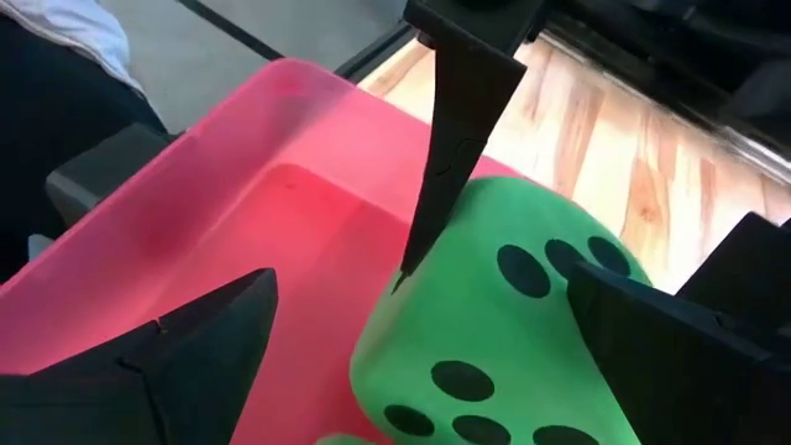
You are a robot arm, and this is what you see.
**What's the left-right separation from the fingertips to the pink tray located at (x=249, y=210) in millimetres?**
left by 89

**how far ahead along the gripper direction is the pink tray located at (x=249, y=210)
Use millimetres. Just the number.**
112

